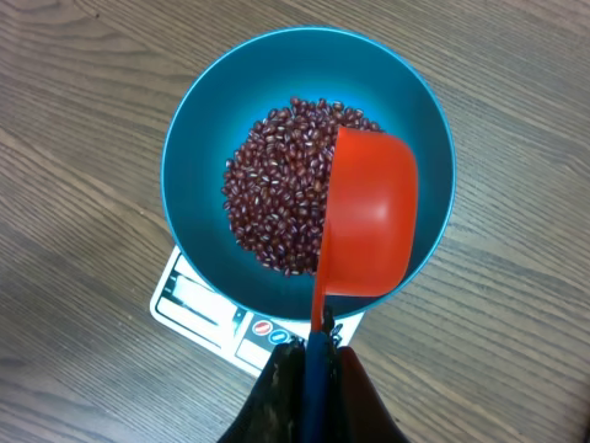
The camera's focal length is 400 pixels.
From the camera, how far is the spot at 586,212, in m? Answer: It's about 0.295 m away.
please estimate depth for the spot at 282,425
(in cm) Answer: The camera is 5.9 cm from the spot at 282,425.
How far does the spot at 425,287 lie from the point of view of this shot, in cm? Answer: 31.1 cm.
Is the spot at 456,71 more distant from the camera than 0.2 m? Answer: yes
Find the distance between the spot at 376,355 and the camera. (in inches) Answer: 12.4 in from the camera.
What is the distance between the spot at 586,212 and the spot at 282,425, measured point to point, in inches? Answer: Roughly 13.1 in.
